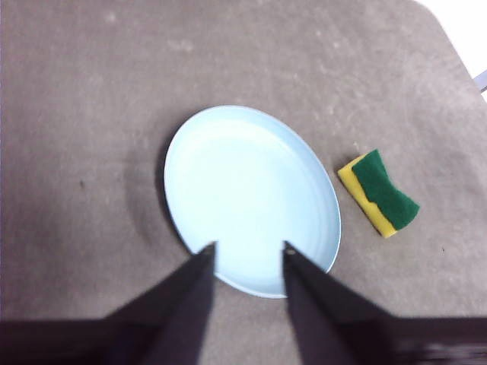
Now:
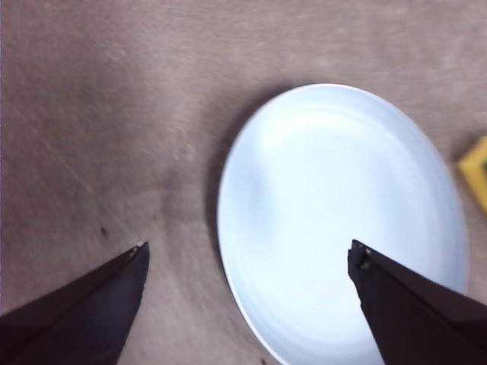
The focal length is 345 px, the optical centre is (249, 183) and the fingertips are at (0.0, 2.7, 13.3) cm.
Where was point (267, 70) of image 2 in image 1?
[200, 101]
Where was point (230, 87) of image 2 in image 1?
[174, 108]
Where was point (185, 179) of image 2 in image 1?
[141, 158]
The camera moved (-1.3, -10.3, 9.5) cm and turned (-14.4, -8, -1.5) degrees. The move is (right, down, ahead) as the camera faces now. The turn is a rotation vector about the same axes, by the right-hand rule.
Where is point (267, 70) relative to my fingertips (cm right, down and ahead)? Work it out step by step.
In image 1: (200, 101)
Lens distortion: small
With the camera's turn undone = (200, 101) rotated by (14.4, 8, 1.5) degrees = (250, 2)
Shift in y = 2 − 70 = -68 px
Pixels from centre = 2 − 183 = -181 px
Depth = (focal length × move down − pixels from centre × move ahead) ÷ shift = (345 × (-10.3) − (-181) × 9.5) ÷ (-68) = (-3553.5 − (-1719.5)) ÷ (-68) = -1834 ÷ (-68) = 27.0 cm
Right of the camera = (x − centre x) × depth ÷ focal length = (267 − 249) × 27.0 ÷ 345 = 1.4 cm
Down from the camera = (y − centre y) × depth ÷ focal length = (70 − 183) × 27.0 ÷ 345 = -8.8 cm
From the fingertips = (right, down, depth) − fingertips = (1.4, -8.8, 27.0) − (0.0, 2.7, 13.3) = (1.4, -11.5, 13.7) cm
Between the fingers? no
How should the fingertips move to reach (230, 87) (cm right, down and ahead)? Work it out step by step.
In image 1: (174, 108)
Lens distortion: small
With the camera's turn undone = (174, 108) rotated by (14.4, 8, 1.5) degrees = (222, 11)
Shift in y = 11 − 87 = -76 px
Pixels from centre = 11 − 183 = -172 px
Depth = (focal length × move down − pixels from centre × move ahead) ÷ shift = (345 × (-10.3) − (-172) × 9.5) ÷ (-76) = (-3553.5 − (-1634)) ÷ (-76) = -1919.5 ÷ (-76) = 25.3 cm
Right of the camera = (x − centre x) × depth ÷ focal length = (230 − 249) × 25.3 ÷ 345 = -1.4 cm
Down from the camera = (y − centre y) × depth ÷ focal length = (87 − 183) × 25.3 ÷ 345 = -7.0 cm
From the fingertips = (right, down, depth) − fingertips = (-1.4, -7.0, 25.3) − (0.0, 2.7, 13.3) = (-1.4, -9.7, 12.0) cm
Between the fingers? no
